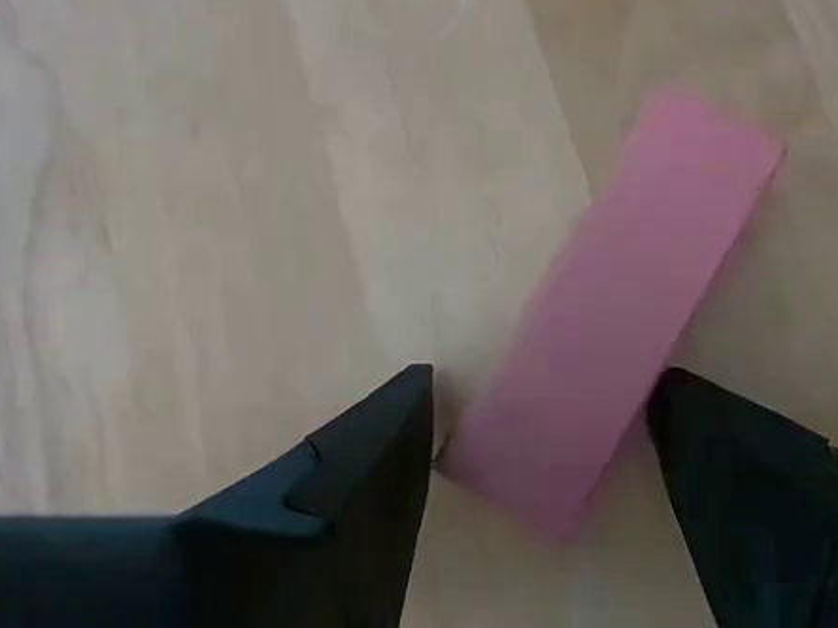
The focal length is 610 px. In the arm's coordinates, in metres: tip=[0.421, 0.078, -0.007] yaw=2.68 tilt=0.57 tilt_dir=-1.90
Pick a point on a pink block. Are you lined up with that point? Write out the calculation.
Pink block: pixel (540, 430)
Going straight down, the gripper lands at: (550, 400)
Gap right in the picture: about -0.001 m
Gap up in the picture: about -0.005 m
Picture right, in the arm's axes = (cos(yaw), sin(yaw)) = (cos(2.68), sin(2.68)) = (-0.895, 0.445)
Picture up, in the arm's axes = (-sin(yaw), cos(yaw)) = (-0.445, -0.895)
Move = gap right * picture right + gap up * picture up = -0.001 * (-0.895, 0.445) + (-0.005) * (-0.445, -0.895) = (0.003, 0.004) m
New position = tip + move = (0.421, 0.078) + (0.003, 0.004) = (0.424, 0.082) m
Length of the move = sqrt(0.003^2 + 0.004^2) = 0.005 m
Lined up (within 0.02 m)? 0.005 < 0.02, so yes
